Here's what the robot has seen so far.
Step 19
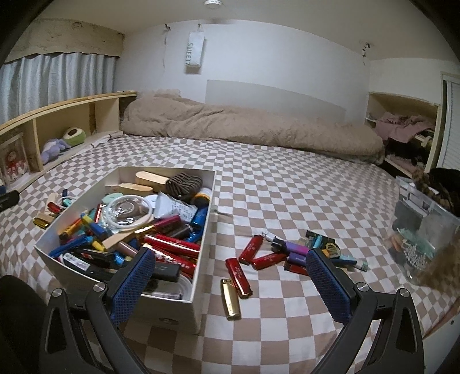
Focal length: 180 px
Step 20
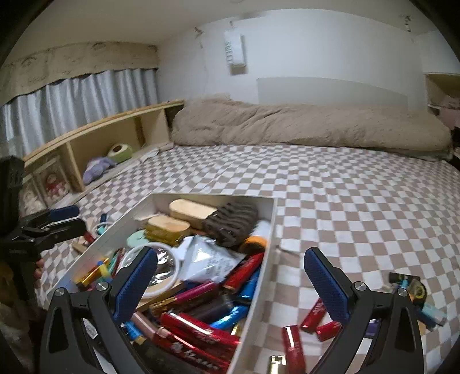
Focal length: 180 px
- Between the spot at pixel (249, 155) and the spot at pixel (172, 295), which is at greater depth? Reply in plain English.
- The spot at pixel (249, 155) is farther.
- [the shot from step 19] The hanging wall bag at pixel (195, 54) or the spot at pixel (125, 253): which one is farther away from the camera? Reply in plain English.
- The hanging wall bag at pixel (195, 54) is more distant.
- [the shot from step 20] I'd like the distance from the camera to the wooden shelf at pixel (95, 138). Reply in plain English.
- I'd estimate 78.9 cm.
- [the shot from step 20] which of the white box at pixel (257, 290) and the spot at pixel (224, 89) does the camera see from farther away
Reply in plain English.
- the spot at pixel (224, 89)
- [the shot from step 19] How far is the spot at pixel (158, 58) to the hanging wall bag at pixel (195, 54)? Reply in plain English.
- About 35.9 cm, straight-line.
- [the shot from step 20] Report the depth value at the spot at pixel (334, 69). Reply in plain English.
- It's 79.2 cm away.
